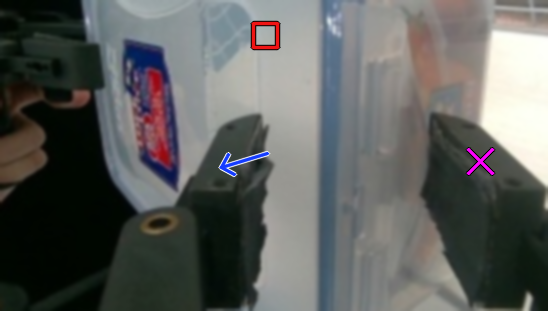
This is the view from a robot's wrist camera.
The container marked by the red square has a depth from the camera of 10.1 centimeters.
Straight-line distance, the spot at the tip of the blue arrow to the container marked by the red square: 3.9 centimeters.
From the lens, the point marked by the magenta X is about 7.6 centimeters away.
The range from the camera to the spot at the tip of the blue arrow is 7.8 centimeters.
